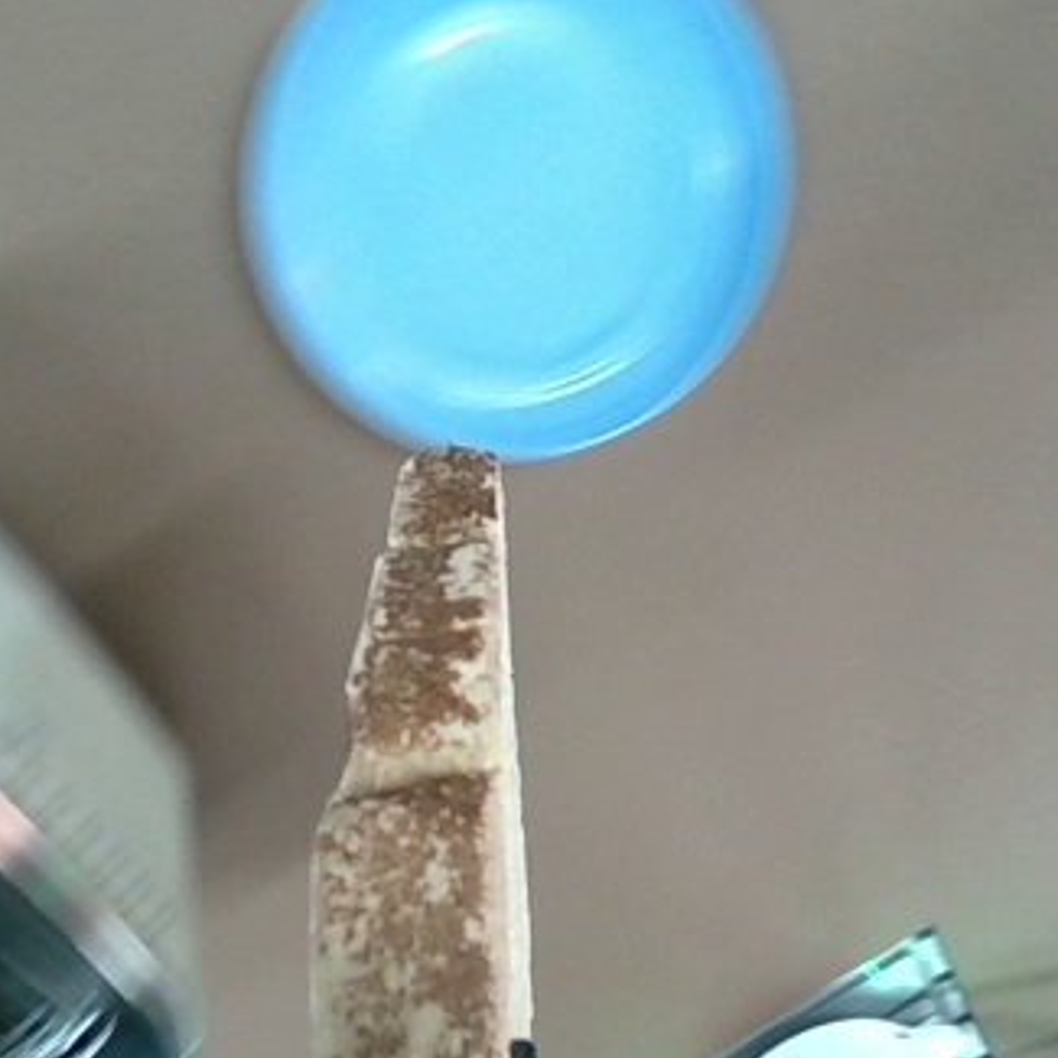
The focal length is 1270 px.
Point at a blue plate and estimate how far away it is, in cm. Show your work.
Location: (519, 164)
Opposite edges: (242, 174), (789, 174)
Apparent size = 789 - 242 = 547 px
True size ≈ 21.0 cm
Depth = focal length · true size / apparent size = 1270 · 21.0 / 547 = 48.8 cm
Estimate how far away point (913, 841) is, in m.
0.672
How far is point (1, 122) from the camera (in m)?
0.434
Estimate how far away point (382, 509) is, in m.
0.524
